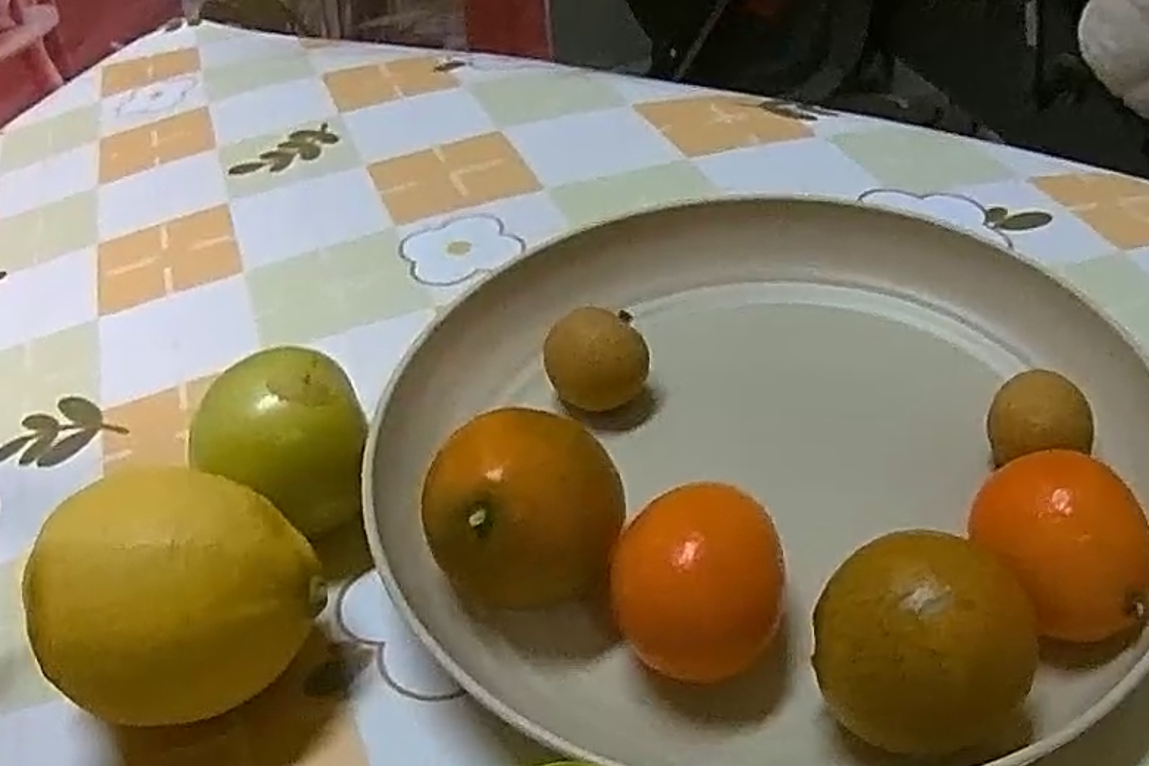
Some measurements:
### Edge to edge, how wide is the orange seen at 698,559, in centimeters? Roughly is fine.
Close to 3 centimeters.

### What distance is the beige plate from the camera at, in centimeters? Roughly is fine.
30 centimeters, roughly.

